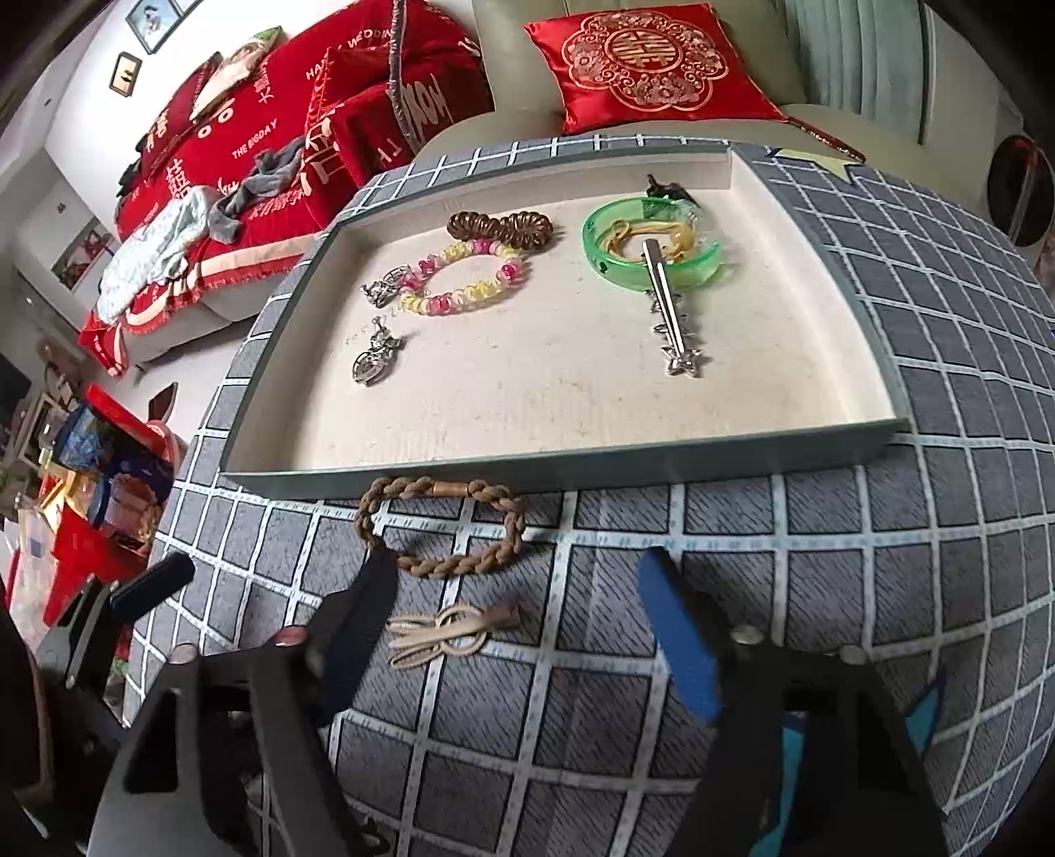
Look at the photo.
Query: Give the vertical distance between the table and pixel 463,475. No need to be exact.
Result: Its height is 3 centimetres.
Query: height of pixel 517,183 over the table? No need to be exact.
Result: Its height is 2 centimetres.
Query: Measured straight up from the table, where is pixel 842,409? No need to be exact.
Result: Its height is 0 centimetres.
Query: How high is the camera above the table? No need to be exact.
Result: It's 14 centimetres up.
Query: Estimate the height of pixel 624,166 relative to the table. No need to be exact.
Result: It's 2 centimetres up.
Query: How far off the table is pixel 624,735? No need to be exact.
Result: Its height is 0 centimetres.
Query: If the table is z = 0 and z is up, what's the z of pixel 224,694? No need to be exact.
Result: It's 8 centimetres up.
